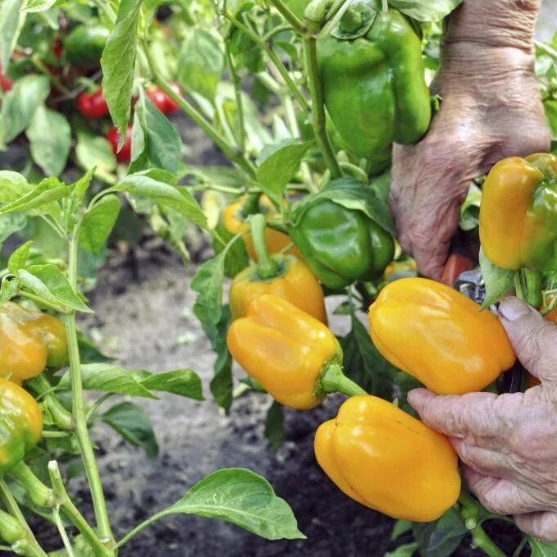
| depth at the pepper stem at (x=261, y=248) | 103.6 cm |
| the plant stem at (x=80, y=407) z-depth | 95.8 cm |
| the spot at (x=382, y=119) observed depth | 98.7 cm |
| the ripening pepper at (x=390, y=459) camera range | 92.0 cm |
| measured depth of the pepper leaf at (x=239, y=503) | 92.7 cm |
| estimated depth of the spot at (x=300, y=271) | 105.5 cm |
